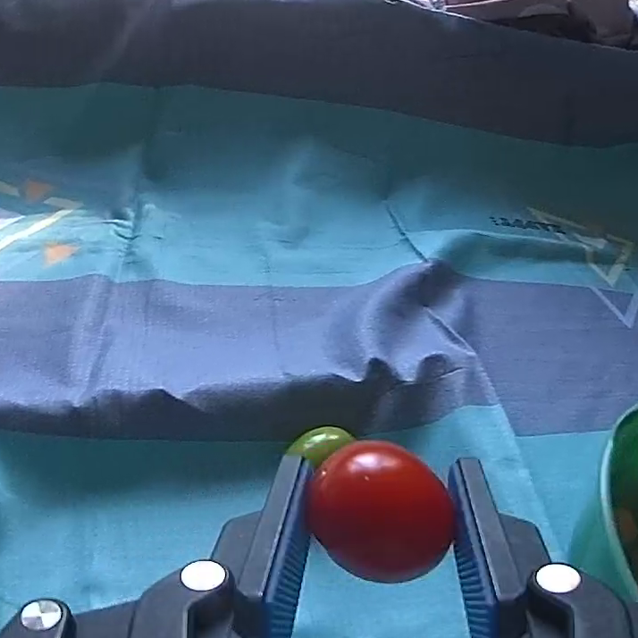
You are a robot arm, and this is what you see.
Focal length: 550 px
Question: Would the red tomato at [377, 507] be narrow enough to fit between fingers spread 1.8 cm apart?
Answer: Nope.

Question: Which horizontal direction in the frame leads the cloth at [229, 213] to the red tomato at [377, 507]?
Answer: right

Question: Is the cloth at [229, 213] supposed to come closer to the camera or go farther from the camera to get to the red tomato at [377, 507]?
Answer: closer

